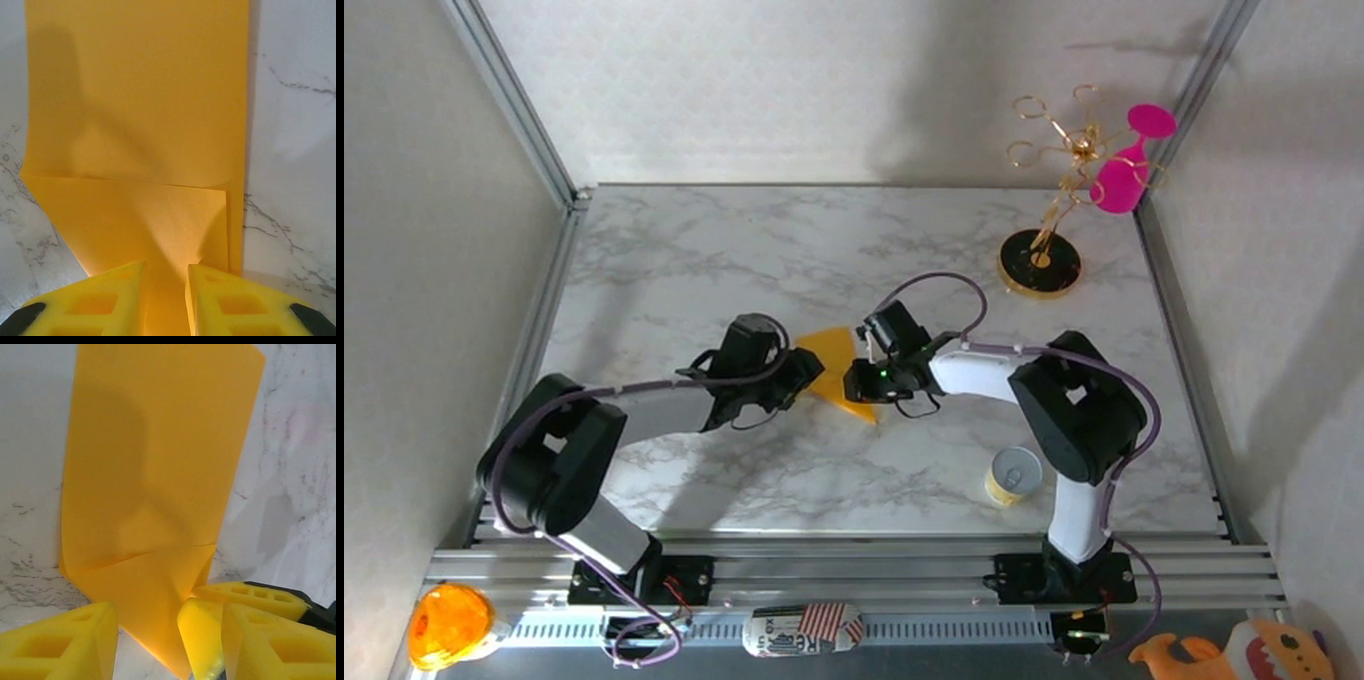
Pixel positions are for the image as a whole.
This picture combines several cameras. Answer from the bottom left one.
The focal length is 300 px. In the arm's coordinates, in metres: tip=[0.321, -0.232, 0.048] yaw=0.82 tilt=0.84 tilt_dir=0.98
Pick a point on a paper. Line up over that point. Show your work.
Paper: at (153, 458)
Where the gripper would land: (102, 575)
Offset right in the picture ≈ 0.030 m
Offset up in the picture ≈ 0.041 m
Picture right, in the arm's axes = (cos(yaw), sin(yaw)) = (cos(0.82), sin(0.82)) = (0.682, 0.731)
Picture up, in the arm's axes = (-sin(yaw), cos(yaw)) = (-0.731, 0.682)
Move = offset right × picture right + offset up × picture up = 0.030 × (0.682, 0.731) + 0.041 × (-0.731, 0.682) = (-0.010, 0.050) m
Goal = tip + move = (0.321, -0.232) + (-0.010, 0.050) = (0.311, -0.182) m
Length of the move = √((-0.010)² + 0.050²) = 0.051 m
Lined up before moving (within 0.02 m)? 0.051 ≥ 0.02, so no
